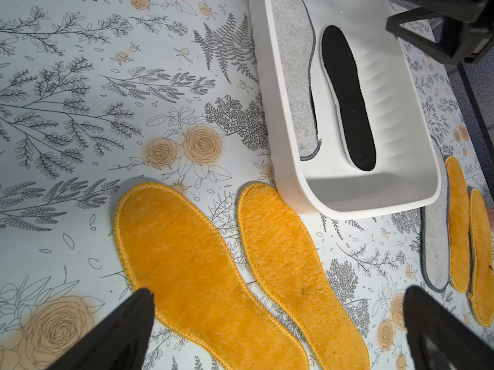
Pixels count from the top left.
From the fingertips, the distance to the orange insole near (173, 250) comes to 15.6 centimetres.
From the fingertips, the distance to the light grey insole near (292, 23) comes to 35.5 centimetres.
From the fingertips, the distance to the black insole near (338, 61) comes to 37.9 centimetres.
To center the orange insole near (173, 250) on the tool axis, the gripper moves 8.7 centimetres left and 8.2 centimetres down.
